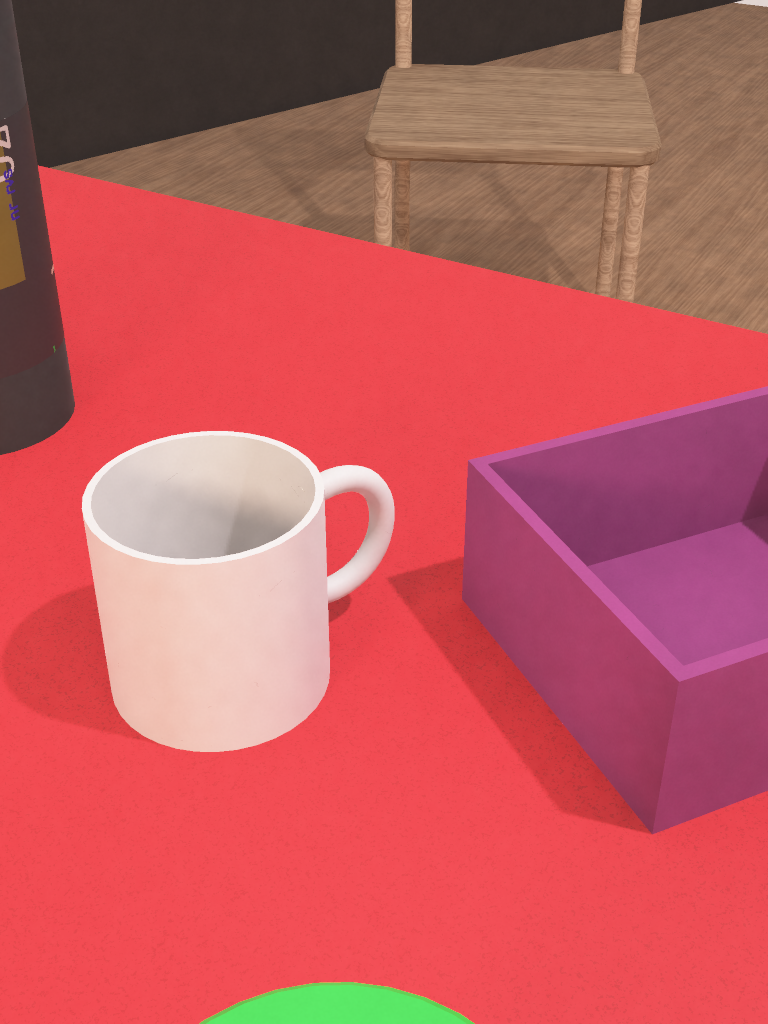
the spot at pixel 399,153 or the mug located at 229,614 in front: the mug located at 229,614
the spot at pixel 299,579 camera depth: 42.7 cm
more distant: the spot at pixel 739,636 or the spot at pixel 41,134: the spot at pixel 41,134
